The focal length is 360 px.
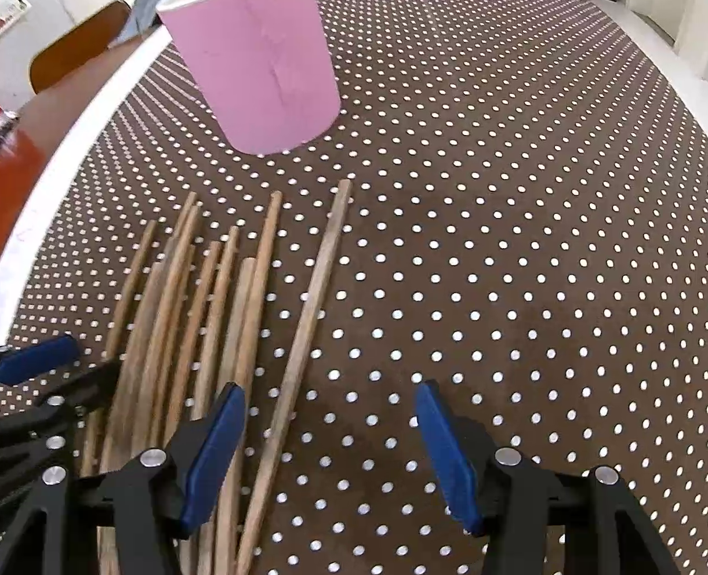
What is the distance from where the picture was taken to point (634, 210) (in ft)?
0.58

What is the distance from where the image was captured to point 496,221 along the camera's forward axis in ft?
0.61

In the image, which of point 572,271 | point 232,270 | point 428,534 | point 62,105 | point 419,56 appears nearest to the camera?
point 428,534

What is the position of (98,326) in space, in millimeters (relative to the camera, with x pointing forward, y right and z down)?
(191, -166, 24)

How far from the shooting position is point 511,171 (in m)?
0.20

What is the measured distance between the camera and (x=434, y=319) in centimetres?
16.7

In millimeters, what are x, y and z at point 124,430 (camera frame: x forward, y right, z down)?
(147, -117, 74)

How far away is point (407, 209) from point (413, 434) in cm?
11.7

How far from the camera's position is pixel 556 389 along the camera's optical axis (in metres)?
0.14

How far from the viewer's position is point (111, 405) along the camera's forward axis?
15.5cm

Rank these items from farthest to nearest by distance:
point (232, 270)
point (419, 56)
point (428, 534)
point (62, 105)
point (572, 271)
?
point (62, 105) → point (419, 56) → point (232, 270) → point (572, 271) → point (428, 534)

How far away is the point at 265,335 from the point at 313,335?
0.085 ft

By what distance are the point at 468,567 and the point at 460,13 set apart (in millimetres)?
485

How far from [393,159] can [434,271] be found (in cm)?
8.1

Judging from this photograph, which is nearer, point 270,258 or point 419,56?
point 270,258

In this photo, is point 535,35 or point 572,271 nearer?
point 572,271

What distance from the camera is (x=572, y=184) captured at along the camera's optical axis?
189 millimetres

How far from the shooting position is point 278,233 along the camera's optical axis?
20.0 centimetres

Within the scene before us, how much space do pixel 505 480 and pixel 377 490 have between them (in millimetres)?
78

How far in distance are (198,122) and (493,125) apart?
9.50 inches

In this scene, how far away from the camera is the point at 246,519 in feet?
0.42

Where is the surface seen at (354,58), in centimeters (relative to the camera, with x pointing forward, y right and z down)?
(28.2, 0.3, -21.0)
